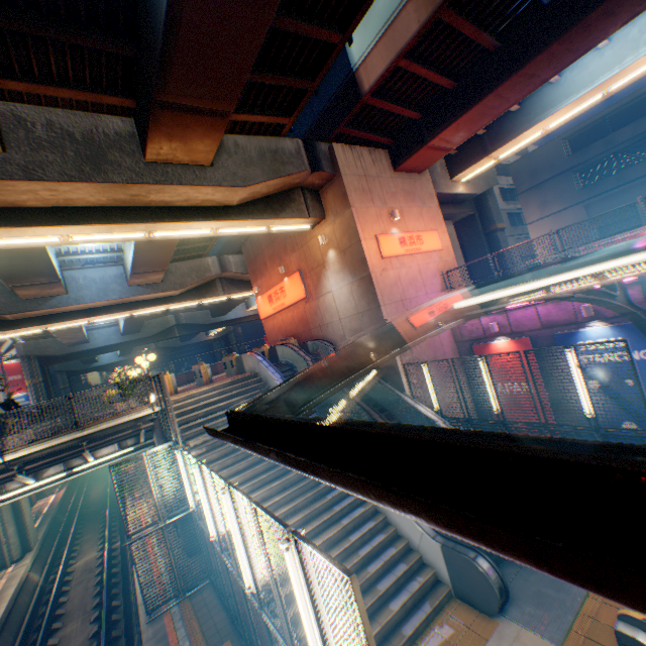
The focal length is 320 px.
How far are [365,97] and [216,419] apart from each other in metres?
13.7

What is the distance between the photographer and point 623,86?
14.2 metres

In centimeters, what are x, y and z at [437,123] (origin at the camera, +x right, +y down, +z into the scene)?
(492, -856, 1388)

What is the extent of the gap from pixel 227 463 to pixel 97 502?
2536 cm

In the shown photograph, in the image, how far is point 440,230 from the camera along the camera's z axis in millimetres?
17422

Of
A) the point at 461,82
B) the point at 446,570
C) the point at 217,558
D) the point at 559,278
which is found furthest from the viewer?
the point at 461,82

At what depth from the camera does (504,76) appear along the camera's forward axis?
11.6 metres

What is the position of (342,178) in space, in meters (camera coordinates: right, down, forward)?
(0.87, -6.37, 14.20)

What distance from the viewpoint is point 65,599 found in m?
14.5

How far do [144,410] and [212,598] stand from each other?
685cm

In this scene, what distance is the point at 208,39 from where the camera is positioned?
704 cm

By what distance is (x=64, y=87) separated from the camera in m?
8.62

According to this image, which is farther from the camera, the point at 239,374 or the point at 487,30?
the point at 239,374

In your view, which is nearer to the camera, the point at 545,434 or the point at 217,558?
the point at 545,434

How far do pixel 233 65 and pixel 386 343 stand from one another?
830cm

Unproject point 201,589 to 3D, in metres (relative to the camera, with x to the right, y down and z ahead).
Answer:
(-4.05, 8.89, 10.75)

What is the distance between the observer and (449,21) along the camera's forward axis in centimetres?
1012

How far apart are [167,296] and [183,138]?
1655cm

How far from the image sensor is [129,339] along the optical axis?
40.2m

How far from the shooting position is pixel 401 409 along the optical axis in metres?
13.6

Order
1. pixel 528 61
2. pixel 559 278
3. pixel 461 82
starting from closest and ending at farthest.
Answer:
pixel 559 278, pixel 528 61, pixel 461 82

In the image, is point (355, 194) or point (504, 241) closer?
point (355, 194)

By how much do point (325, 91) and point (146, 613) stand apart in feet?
67.4
